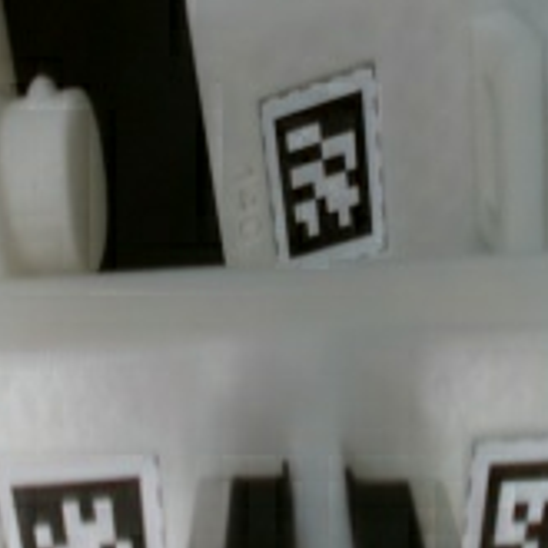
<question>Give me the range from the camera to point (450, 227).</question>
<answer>12.2 cm</answer>
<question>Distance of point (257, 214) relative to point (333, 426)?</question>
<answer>5.3 cm</answer>
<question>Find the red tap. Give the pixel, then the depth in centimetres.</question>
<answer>I can't see the red tap here.</answer>
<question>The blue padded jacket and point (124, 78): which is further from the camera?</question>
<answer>I don't see a blue padded jacket.</answer>
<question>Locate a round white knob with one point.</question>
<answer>(38, 171)</answer>
